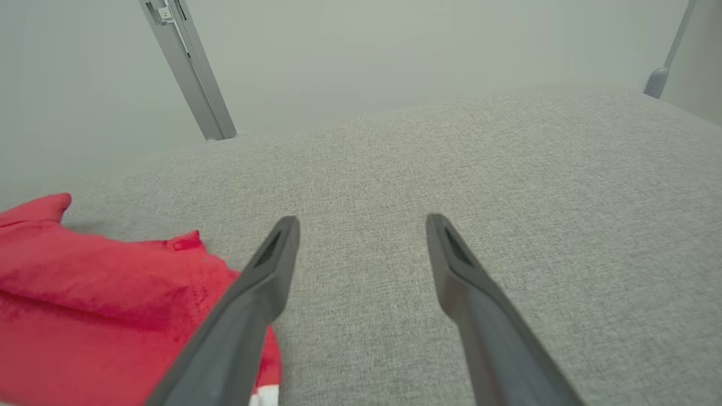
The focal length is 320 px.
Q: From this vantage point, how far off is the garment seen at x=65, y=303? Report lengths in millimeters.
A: Approx. 153 millimeters
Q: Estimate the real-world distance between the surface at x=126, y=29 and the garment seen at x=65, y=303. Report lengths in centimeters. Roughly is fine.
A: Approx. 59 centimeters
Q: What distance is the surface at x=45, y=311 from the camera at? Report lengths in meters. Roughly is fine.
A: Approx. 0.16 meters
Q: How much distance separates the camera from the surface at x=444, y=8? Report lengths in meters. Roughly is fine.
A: Approx. 0.57 meters
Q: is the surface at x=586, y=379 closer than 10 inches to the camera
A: Yes
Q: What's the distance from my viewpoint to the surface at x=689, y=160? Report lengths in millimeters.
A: Approx. 240 millimeters
